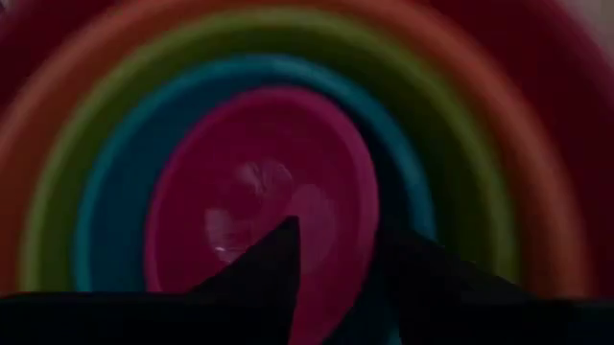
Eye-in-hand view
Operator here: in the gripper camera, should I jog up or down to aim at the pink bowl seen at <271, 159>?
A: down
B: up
B
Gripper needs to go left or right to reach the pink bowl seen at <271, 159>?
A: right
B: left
B
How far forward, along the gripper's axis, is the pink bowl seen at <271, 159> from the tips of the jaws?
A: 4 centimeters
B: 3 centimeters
B
